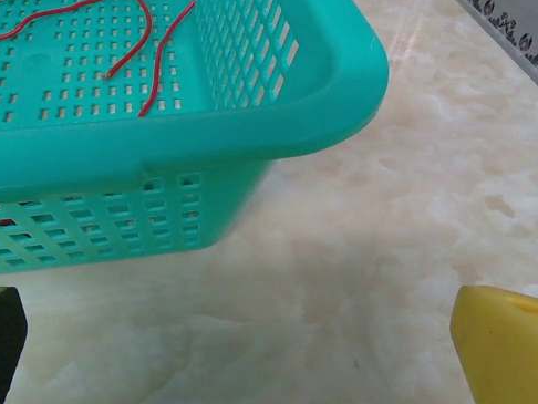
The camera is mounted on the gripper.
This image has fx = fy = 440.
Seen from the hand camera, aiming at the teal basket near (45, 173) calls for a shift up.
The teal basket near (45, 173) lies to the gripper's left.
